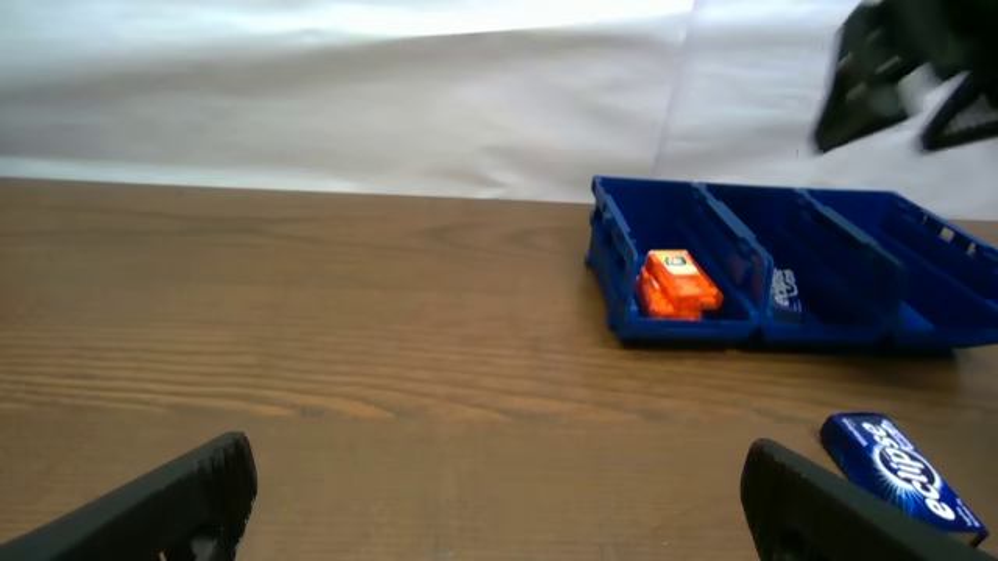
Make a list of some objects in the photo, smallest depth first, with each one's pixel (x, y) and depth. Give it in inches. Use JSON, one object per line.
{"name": "blue gum pack", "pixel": [867, 448], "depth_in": 11.3}
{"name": "blue plastic bin", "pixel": [849, 285], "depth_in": 15.5}
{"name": "blue plastic bin", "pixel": [950, 296], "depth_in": 15.9}
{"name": "blue plastic bin", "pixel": [630, 217], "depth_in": 18.7}

